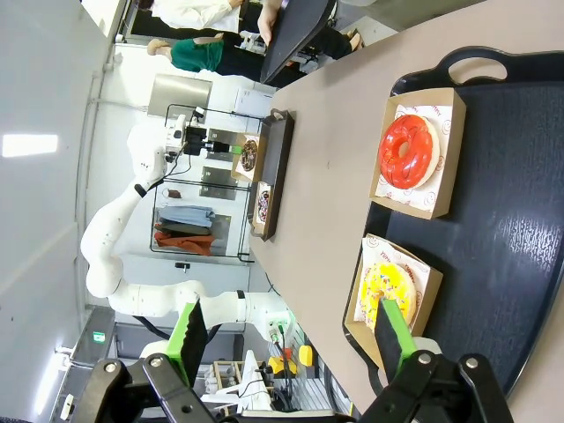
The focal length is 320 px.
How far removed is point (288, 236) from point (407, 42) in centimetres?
53.8

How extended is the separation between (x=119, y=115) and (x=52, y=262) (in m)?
2.067

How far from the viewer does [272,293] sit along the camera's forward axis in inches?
44.69

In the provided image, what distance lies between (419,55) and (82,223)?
444.3cm

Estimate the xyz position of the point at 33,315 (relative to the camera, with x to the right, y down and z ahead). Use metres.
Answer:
(-2.493, 0.960, 2.357)

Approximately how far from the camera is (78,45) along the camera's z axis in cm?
253.5

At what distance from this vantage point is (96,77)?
3301 millimetres

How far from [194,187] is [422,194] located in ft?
13.617

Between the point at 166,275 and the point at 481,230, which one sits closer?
the point at 481,230

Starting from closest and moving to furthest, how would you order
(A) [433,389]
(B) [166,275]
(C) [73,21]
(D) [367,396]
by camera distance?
(A) [433,389] → (D) [367,396] → (C) [73,21] → (B) [166,275]

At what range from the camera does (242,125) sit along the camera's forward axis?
4.177 meters

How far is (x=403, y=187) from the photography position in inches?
13.68

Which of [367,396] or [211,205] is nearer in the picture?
[367,396]

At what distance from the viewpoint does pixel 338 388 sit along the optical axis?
2.421ft

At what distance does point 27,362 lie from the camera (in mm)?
2106

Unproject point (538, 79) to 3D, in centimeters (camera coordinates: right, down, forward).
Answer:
(23.5, -13.0, 21.1)

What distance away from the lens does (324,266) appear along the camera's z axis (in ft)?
1.979

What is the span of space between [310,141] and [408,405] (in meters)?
0.706

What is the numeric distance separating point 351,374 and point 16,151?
9.159 ft

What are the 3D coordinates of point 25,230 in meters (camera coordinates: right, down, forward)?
(-2.346, 0.105, 2.197)

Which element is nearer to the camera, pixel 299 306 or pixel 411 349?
pixel 411 349

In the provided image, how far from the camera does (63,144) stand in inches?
111.13

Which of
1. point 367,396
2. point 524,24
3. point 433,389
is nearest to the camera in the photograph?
point 433,389
